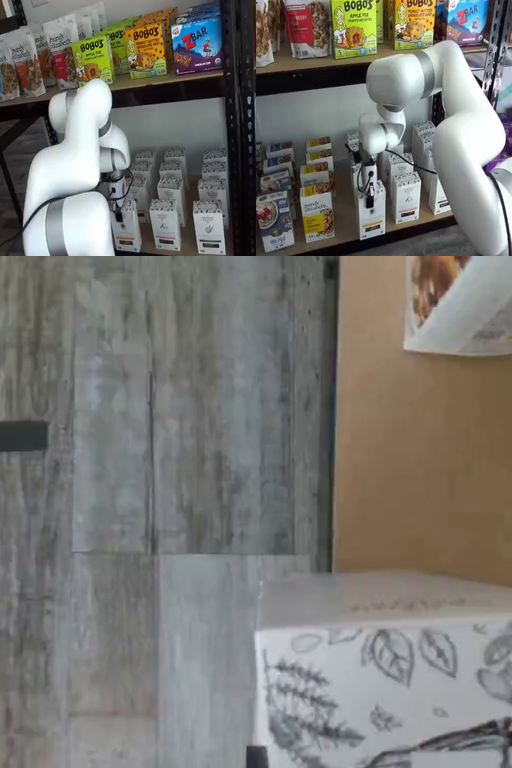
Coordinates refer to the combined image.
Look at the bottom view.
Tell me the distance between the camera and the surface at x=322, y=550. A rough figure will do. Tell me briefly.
Measured from the camera, the surface at x=322, y=550 is 39cm away.
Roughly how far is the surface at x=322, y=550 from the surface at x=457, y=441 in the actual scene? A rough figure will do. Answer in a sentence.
From the surface at x=322, y=550 to the surface at x=457, y=441 it is 11cm.
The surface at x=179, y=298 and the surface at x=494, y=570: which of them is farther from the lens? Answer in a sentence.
When the surface at x=179, y=298 and the surface at x=494, y=570 are compared by camera distance, the farther is the surface at x=179, y=298.
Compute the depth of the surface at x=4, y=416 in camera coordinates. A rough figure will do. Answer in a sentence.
The distance between the lens and the surface at x=4, y=416 is 40cm.
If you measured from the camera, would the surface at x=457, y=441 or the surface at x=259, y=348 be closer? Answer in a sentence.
Between the surface at x=457, y=441 and the surface at x=259, y=348, the one closer to the camera is the surface at x=457, y=441.
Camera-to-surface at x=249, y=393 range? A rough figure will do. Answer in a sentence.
Along the camera's viewing axis, the surface at x=249, y=393 is 39cm out.
